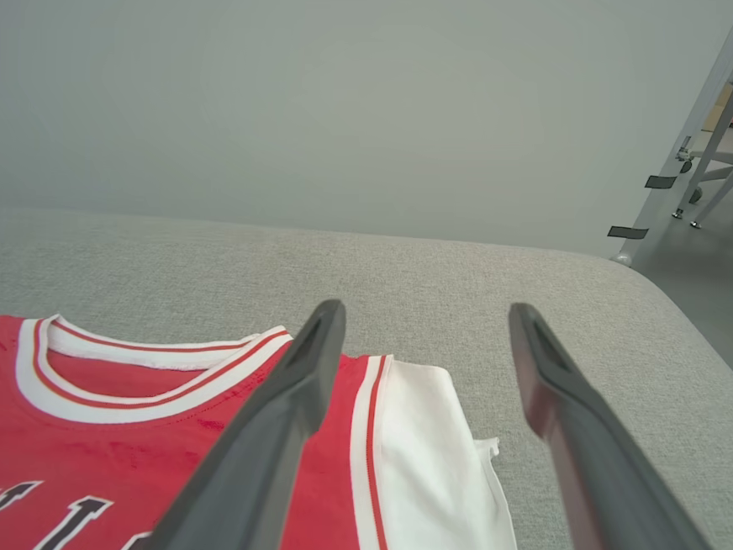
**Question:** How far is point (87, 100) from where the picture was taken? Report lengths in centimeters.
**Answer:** Roughly 59.9 cm.

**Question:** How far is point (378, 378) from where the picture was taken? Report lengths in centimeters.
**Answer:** Roughly 26.4 cm.

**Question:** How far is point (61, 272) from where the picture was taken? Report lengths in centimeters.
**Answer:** Roughly 34.8 cm.

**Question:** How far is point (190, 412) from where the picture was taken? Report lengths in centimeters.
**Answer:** Roughly 24.1 cm.

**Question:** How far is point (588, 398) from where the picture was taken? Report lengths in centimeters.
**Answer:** Roughly 7.1 cm.

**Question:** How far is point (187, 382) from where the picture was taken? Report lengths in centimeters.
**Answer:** Roughly 26.2 cm.

